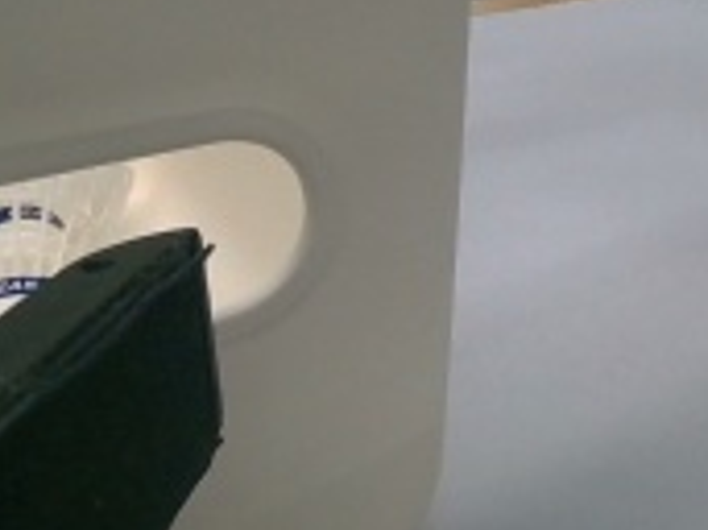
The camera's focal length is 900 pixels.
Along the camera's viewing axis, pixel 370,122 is 14 centimeters out.
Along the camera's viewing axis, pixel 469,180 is 37 centimeters out.
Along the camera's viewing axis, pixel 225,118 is 12 centimeters out.
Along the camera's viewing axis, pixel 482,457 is 23 centimeters out.
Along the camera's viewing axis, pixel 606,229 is 33 centimeters out.
